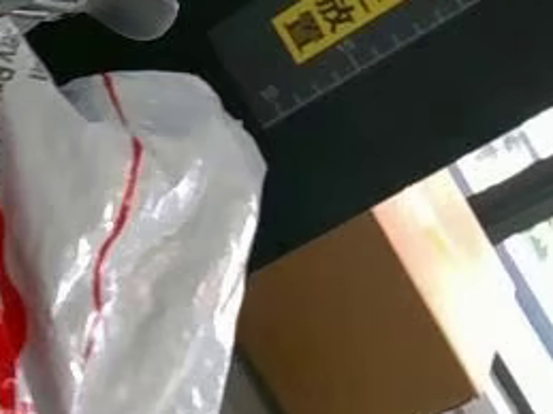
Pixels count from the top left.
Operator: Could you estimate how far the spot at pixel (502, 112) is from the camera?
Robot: About 37 cm.
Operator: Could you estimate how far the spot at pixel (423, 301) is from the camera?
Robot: About 50 cm.
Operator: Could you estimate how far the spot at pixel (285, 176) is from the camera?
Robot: About 40 cm.
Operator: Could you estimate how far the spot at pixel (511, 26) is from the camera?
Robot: About 36 cm.
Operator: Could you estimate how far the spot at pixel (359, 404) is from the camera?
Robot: About 51 cm.
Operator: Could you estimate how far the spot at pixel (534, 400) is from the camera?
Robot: About 347 cm.
